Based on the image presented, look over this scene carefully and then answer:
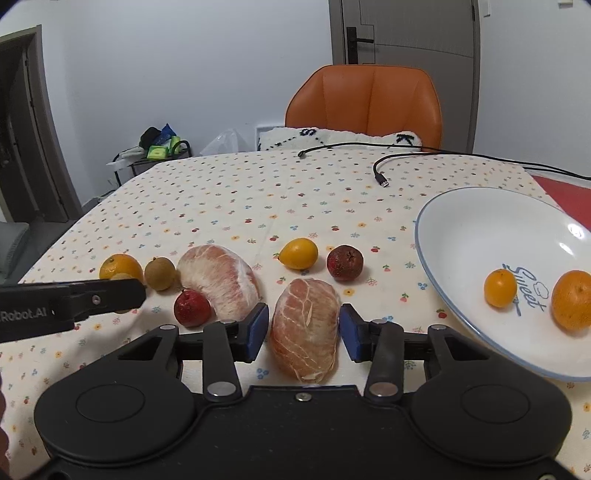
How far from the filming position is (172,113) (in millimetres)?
1620

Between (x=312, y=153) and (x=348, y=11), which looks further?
(x=348, y=11)

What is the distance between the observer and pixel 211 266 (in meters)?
0.192

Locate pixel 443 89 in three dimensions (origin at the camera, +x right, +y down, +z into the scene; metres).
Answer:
(0.827, -0.911, 1.295)

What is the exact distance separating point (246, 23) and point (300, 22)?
329 millimetres

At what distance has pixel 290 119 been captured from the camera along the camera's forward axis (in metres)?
0.798

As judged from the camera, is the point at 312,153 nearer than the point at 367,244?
No

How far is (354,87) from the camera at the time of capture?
745mm

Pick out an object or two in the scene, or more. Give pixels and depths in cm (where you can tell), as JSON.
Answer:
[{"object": "yellow fruit", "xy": [298, 254], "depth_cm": 20.1}, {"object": "orange chair", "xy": [366, 103], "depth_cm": 75.5}, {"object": "black USB cable", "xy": [381, 177]}, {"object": "white bowl", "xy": [469, 236], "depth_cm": 20.9}]

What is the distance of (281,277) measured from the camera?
20.6 cm

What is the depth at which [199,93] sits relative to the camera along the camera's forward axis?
152.8 cm

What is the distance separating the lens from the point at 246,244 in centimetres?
24.4

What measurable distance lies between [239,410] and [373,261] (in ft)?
0.587

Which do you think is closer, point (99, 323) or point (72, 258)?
point (99, 323)

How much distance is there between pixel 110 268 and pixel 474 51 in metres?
1.873

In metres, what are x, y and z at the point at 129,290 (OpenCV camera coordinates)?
(-0.101, 0.027, 0.135)

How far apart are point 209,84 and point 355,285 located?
1.788 metres

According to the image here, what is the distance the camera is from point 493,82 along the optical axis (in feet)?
3.397
